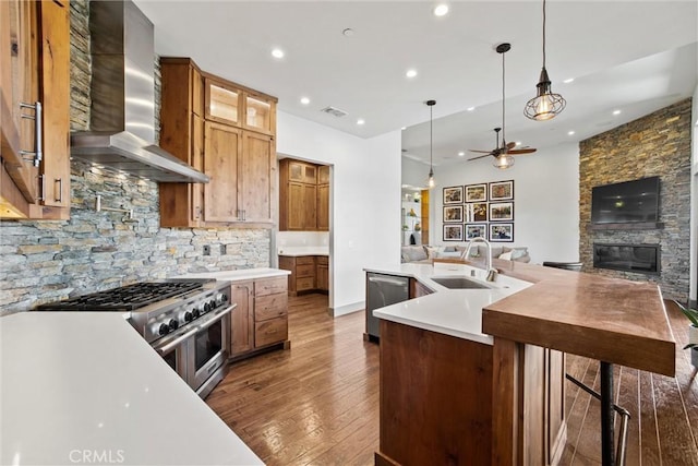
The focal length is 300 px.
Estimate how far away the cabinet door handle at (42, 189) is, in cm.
147.5
